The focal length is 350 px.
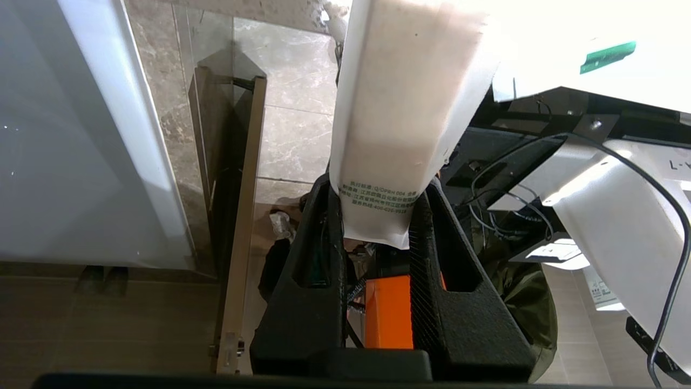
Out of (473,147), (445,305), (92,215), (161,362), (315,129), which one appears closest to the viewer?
(445,305)

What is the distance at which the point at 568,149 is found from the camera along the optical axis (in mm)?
378

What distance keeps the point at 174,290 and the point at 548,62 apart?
1021 millimetres

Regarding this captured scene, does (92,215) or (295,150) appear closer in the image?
(92,215)

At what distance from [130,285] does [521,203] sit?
970 mm

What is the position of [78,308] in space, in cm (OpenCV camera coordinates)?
(-68.6, 27.6, 87.6)

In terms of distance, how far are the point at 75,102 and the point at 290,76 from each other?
576 millimetres

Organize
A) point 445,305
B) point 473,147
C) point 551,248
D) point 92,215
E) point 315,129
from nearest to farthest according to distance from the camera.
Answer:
point 445,305 → point 473,147 → point 551,248 → point 92,215 → point 315,129

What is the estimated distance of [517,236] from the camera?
57.0cm

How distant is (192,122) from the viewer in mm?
530

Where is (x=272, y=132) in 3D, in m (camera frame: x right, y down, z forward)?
(-0.256, -0.222, 1.169)

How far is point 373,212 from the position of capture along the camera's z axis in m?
0.12

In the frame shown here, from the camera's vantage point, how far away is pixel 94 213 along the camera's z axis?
70.5 centimetres

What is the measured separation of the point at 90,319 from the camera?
2.868ft

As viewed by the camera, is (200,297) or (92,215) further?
(200,297)

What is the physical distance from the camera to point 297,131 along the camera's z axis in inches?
46.24

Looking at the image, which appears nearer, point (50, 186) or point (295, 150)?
point (50, 186)

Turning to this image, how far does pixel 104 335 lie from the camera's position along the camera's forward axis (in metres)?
0.87

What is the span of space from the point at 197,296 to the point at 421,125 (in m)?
1.04

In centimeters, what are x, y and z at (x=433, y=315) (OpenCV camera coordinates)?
(1.8, 2.6, 7.7)

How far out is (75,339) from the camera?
0.85m

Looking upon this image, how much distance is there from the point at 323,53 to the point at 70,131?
0.59 m

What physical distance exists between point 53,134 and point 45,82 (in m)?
0.11
